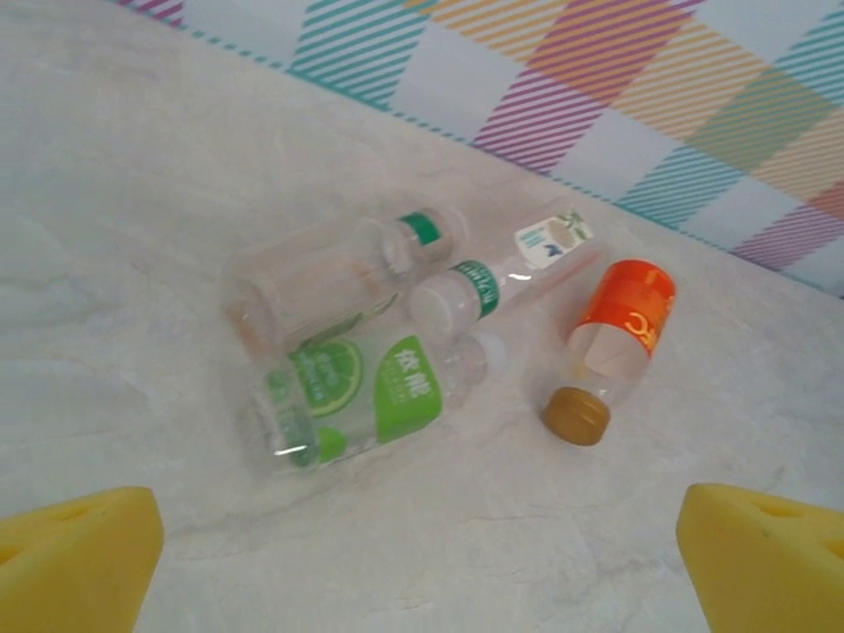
Direction to move the gripper sideways, away from the orange bottle @ (x=611, y=343): left.
The lime bottle @ (x=344, y=396) is, relative to the gripper in this image, on the left.
In this photo, the way the orange-label bottle @ (x=634, y=296) must go, left or right, to reach the lime bottle @ (x=344, y=396) is left.
Distance to the camera of the lime bottle @ (x=344, y=396), compared with the orange-label bottle @ (x=634, y=296): closer.
For the orange-label bottle @ (x=634, y=296) versus the lime bottle @ (x=344, y=396) in the camera frame, the vertical direction is up.
